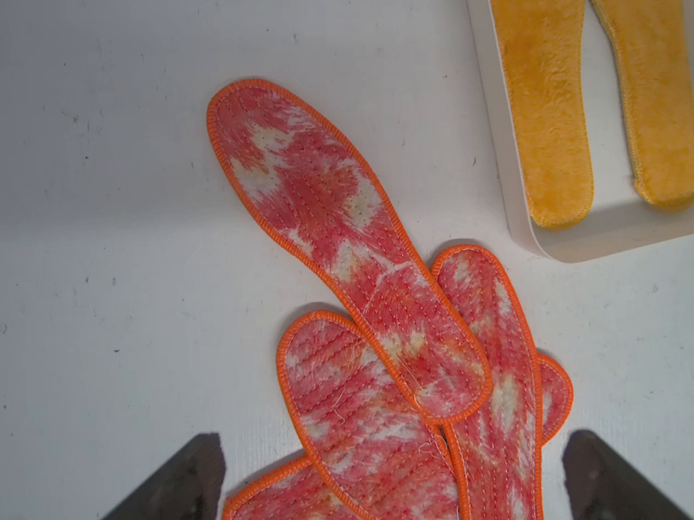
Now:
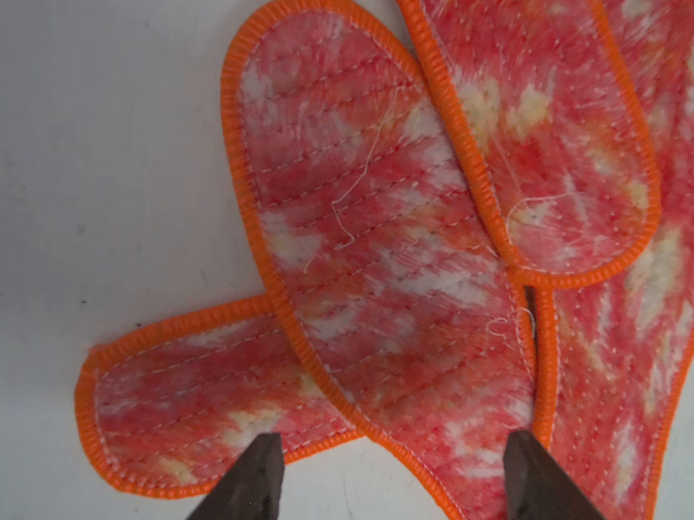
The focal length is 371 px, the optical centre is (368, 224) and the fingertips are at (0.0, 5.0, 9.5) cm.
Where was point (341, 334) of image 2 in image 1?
[346, 469]
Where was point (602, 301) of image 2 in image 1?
[479, 421]
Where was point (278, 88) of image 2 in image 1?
[301, 358]
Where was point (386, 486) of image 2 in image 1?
out of view
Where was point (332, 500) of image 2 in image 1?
out of view
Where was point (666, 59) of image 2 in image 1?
[483, 292]
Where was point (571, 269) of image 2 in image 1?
[452, 412]
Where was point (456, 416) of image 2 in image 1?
[414, 501]
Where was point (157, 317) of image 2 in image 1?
[255, 477]
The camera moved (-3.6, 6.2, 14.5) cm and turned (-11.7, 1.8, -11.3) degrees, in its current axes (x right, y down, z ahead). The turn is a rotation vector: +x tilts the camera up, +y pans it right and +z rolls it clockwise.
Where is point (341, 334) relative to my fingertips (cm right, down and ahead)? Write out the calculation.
In image 1: (346, 469)
Lens distortion: small, but non-square pixels can throw off triangulation
Estimated depth ≈ 12.7 cm
Right of the camera ≈ -0.9 cm
Down from the camera ≈ 3.5 cm
Offset = (right, down, depth) - fingertips = (-0.9, 3.5, 12.7) - (0.0, 5.0, 9.5) = (-0.9, -1.5, 3.2) cm
If I closed now, would that point be between the fingertips? no
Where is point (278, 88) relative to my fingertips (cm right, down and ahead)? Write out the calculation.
In image 1: (301, 358)
Lens distortion: small, but non-square pixels can throw off triangulation
Estimated depth ≈ 11.3 cm
Right of the camera ≈ -2.7 cm
Down from the camera ≈ -3.9 cm
Offset = (right, down, depth) - fingertips = (-2.7, -3.9, 11.3) - (0.0, 5.0, 9.5) = (-2.7, -8.9, 1.8) cm
If I closed now, would that point be between the fingertips? no
